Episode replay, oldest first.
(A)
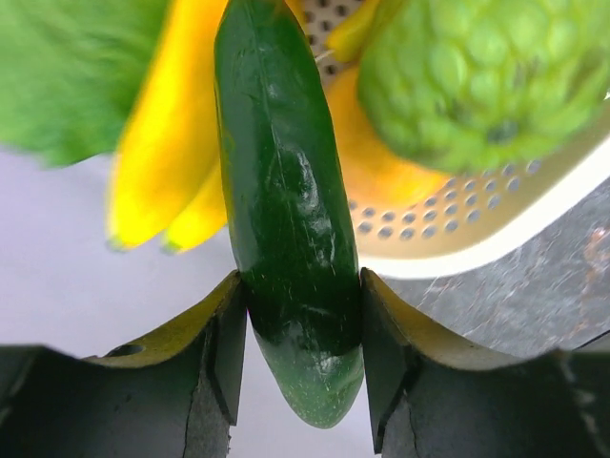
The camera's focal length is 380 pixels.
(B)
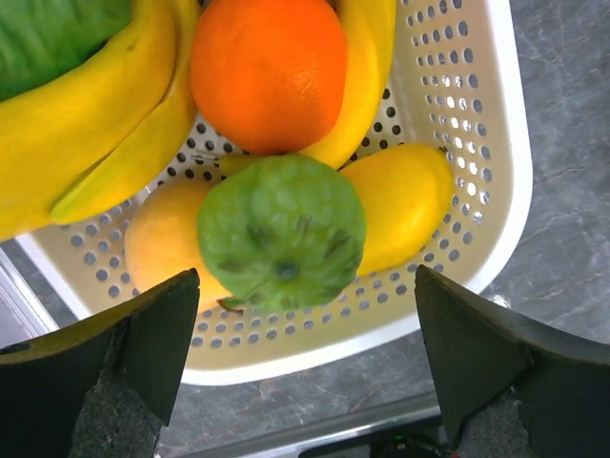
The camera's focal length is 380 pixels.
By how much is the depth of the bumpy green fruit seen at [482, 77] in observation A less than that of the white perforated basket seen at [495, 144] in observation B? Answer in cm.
7.6

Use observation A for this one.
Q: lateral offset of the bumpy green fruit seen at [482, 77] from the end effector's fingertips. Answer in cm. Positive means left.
-4.6

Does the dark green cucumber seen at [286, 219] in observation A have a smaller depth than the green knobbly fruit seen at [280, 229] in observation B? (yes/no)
Yes

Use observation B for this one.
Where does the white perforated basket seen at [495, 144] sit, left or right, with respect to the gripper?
right

